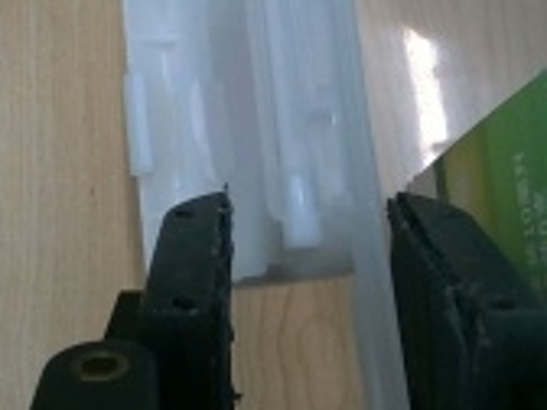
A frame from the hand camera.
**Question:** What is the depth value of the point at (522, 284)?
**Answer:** 7.6 cm

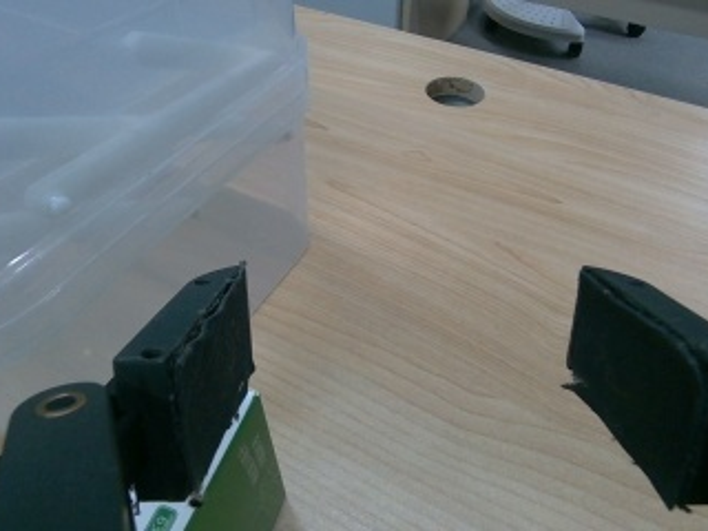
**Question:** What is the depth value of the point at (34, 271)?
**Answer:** 13.2 cm

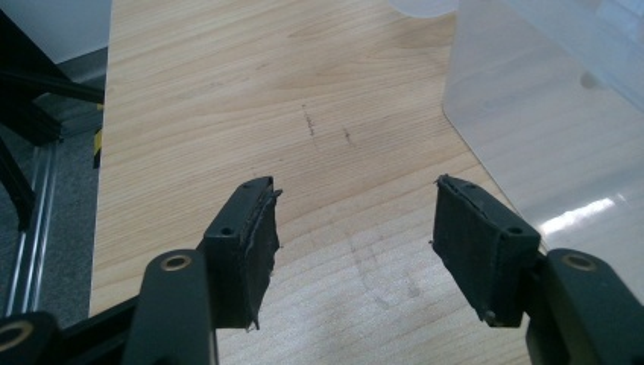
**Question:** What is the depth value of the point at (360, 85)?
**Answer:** 23.3 cm

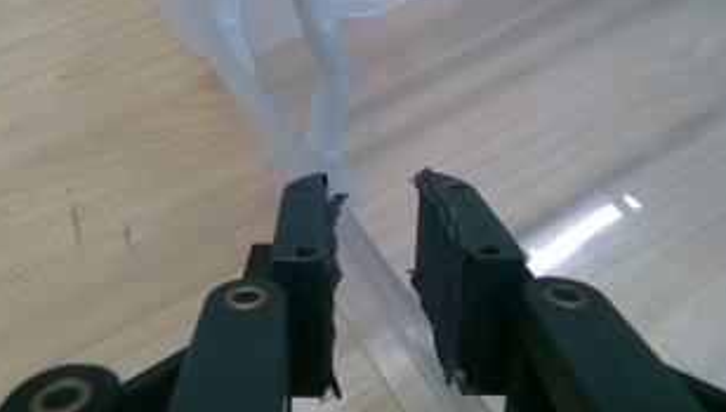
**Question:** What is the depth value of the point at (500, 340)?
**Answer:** 8.4 cm

